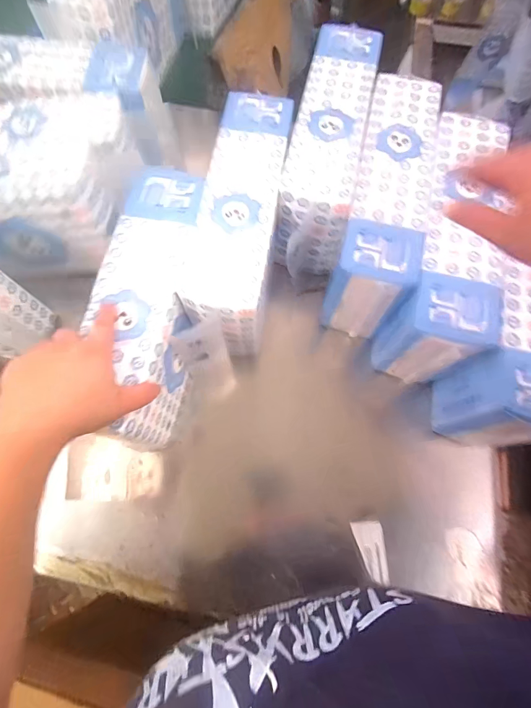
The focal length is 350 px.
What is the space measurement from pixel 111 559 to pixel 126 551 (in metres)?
0.02

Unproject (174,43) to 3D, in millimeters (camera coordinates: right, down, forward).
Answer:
(-177, -608, 691)

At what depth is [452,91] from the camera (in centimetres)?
154.3

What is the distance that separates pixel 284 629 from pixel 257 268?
1.050ft

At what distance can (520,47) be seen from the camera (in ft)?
4.09

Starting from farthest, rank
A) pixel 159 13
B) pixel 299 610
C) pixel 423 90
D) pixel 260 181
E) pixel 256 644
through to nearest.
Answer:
pixel 159 13, pixel 423 90, pixel 260 181, pixel 299 610, pixel 256 644

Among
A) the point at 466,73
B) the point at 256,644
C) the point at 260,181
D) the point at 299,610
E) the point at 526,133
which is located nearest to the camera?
the point at 256,644

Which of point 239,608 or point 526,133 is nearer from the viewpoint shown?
point 239,608

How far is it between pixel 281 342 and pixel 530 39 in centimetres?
145.6

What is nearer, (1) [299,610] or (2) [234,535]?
(1) [299,610]

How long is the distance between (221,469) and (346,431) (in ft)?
0.86

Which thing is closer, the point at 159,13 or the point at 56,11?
the point at 56,11

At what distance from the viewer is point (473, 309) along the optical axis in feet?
1.24

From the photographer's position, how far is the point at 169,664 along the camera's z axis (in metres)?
0.22

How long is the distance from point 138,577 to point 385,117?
0.66 metres

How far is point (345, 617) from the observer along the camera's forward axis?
0.23 m

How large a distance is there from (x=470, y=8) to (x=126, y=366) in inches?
98.96

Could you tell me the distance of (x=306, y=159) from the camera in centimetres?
43.9

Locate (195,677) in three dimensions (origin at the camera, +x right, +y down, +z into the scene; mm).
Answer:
(-41, 188, 205)

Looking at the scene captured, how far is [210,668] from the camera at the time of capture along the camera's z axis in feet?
0.68

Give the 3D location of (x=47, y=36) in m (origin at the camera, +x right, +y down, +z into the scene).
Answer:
(-0.303, -0.442, 0.492)

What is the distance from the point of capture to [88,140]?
0.44 meters

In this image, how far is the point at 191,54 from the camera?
0.72m
